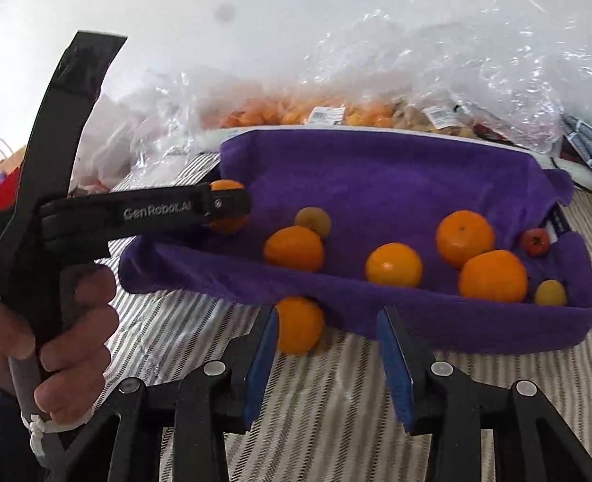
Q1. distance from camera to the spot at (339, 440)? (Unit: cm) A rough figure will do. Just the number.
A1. 12

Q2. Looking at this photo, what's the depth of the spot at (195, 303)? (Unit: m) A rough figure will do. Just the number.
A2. 0.21

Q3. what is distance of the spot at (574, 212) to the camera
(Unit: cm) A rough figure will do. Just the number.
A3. 20

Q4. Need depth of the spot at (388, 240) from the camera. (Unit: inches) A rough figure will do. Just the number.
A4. 8

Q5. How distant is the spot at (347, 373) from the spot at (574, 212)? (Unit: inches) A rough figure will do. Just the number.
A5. 11

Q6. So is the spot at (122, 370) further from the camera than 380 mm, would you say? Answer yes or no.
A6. No

